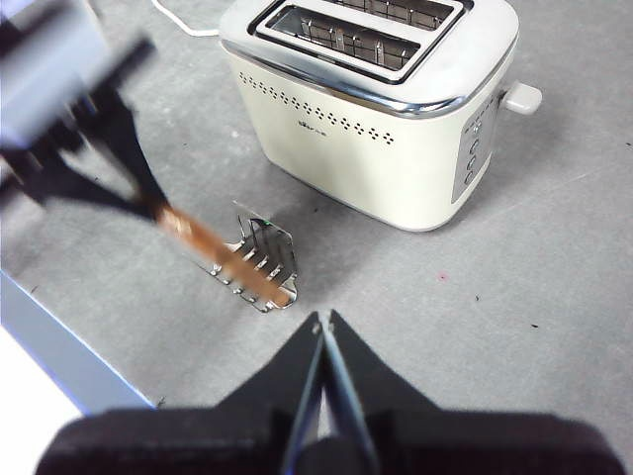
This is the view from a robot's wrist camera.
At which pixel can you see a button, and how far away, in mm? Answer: (474, 146), 384 millimeters
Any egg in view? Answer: no
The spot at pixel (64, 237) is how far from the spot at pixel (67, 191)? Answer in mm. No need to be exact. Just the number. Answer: 296
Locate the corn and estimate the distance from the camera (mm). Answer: not in view
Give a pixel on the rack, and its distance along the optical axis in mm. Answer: (265, 259), 474 millimeters
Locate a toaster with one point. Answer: (376, 119)
